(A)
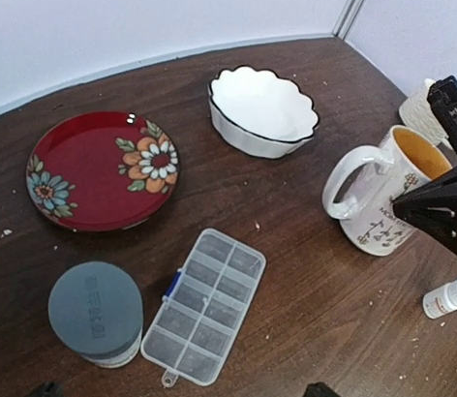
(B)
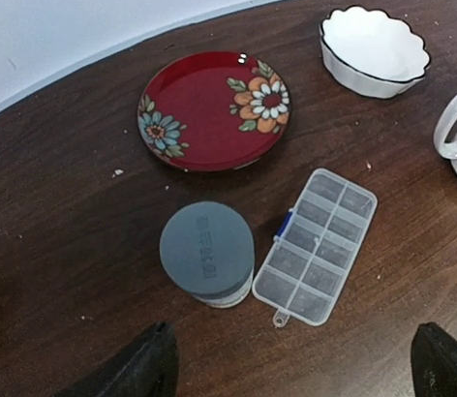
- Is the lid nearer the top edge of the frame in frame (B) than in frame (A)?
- Yes
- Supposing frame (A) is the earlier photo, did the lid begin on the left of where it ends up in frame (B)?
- Yes
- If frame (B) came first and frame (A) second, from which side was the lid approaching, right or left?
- Right
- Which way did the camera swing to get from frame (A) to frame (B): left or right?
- Left
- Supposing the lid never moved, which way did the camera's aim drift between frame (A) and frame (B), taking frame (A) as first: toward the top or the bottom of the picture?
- The bottom
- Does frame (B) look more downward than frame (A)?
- Yes
